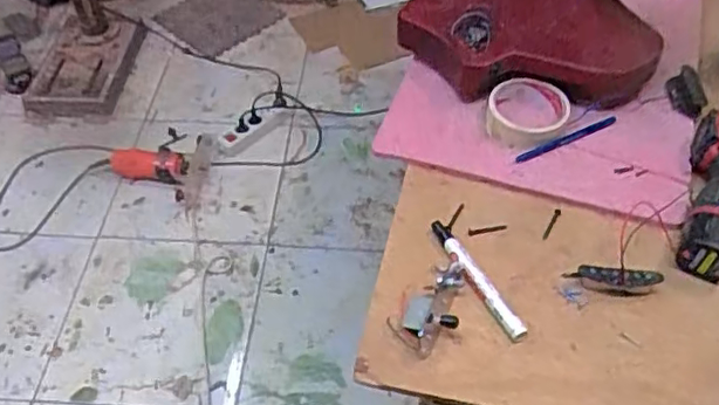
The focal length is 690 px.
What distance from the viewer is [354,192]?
5.368 feet

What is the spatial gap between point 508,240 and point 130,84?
1.522 m

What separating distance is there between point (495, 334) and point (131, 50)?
1586mm

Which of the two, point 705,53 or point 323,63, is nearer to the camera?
point 705,53

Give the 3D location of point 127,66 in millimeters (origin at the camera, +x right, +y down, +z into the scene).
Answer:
(-639, -375, 1895)

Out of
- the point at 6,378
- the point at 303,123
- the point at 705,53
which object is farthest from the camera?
the point at 303,123

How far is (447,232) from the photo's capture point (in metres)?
0.689

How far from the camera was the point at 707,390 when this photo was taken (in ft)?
1.906

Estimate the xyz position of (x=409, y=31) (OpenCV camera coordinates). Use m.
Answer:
(0.060, -0.208, 0.841)

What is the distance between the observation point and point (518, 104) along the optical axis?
0.786m

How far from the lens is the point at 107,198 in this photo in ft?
5.300

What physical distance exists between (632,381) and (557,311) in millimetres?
86

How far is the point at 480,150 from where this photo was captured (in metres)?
0.753

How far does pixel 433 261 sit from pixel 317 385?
2.462ft

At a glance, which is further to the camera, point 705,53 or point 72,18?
point 72,18

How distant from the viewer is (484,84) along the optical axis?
0.795 m

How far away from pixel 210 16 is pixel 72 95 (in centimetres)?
46.5

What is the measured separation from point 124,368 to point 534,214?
0.983m

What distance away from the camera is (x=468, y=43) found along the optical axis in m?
0.849

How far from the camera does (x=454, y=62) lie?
2.840 feet

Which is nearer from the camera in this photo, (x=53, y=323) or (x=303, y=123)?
(x=53, y=323)

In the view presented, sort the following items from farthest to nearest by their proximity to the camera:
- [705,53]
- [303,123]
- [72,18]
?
1. [72,18]
2. [303,123]
3. [705,53]

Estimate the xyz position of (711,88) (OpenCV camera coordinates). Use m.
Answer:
(0.419, -0.136, 0.828)
